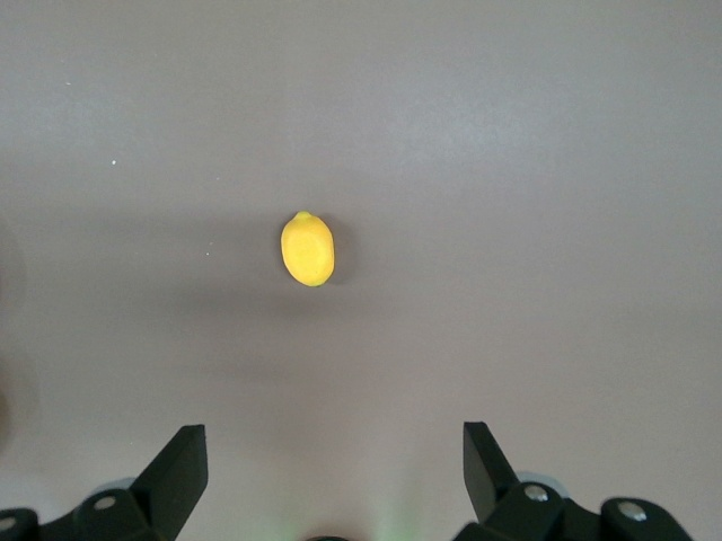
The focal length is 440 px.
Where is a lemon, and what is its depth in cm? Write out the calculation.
Pixel: (308, 248)
Endpoints: (307, 211), (307, 285)
Span in the image = 285 − 211 = 74 px
Physical span ≈ 8.8 cm
Distance from the camera = focal length × physical span / span in the image = 440 × 8.8 / 74 = 52.3 cm
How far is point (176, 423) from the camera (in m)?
0.622
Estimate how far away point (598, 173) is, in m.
0.518
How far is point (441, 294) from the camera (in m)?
0.563
